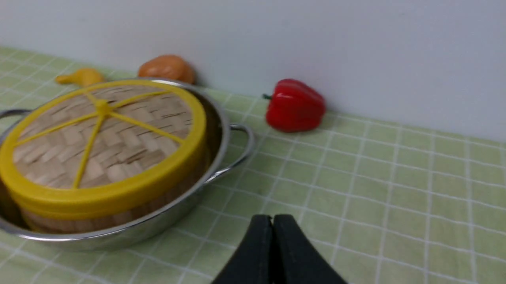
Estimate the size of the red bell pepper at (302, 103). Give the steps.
Actual span ~ 8.2 cm
Edges: (267, 107), (324, 102)
Span in pixels = sqrt((324 - 267)**2 + (107 - 102)**2) = 57 px
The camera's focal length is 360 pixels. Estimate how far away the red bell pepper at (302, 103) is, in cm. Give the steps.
Distance from the camera = focal length * actual span / span in pixels = 360 * 8.2 / 57 = 51.8 cm
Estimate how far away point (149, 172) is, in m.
0.350
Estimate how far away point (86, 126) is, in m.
0.384
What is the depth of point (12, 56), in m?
0.726
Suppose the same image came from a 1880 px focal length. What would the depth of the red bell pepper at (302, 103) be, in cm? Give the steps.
Distance from the camera = focal length * actual span / span in pixels = 1880 * 8.2 / 57 = 270.5 cm
